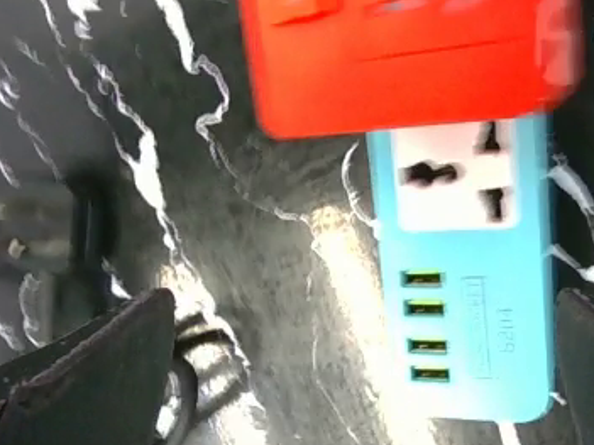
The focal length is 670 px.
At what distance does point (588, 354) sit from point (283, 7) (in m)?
0.090

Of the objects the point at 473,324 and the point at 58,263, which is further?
the point at 58,263

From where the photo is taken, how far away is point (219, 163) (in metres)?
0.254

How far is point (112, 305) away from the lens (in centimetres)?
29.3

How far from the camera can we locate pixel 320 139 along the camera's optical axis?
9.24 inches

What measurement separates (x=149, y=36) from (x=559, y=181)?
15.7cm

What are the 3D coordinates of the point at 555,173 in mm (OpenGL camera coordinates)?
(82, 16, -203)

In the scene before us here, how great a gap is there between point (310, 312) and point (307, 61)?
136 millimetres

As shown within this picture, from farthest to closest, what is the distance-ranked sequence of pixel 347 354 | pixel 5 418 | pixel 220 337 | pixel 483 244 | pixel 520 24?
pixel 220 337
pixel 347 354
pixel 483 244
pixel 520 24
pixel 5 418

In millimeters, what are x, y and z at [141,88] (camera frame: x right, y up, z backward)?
(-59, 51, -261)

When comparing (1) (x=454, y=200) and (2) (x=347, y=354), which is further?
(2) (x=347, y=354)

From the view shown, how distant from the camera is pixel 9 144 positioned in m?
0.295

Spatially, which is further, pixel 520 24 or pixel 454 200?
pixel 454 200

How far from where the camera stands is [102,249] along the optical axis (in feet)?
0.937

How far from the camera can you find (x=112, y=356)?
118mm

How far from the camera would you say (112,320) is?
0.418 feet

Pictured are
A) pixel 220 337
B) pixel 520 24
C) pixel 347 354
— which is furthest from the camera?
pixel 220 337

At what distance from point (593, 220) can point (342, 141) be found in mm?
88

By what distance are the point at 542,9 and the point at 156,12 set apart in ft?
0.563

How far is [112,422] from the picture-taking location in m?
0.117

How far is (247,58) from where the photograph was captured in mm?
239

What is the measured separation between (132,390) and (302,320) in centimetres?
13.2

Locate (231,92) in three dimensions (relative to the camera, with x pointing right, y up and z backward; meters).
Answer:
(-0.024, 0.047, -0.245)
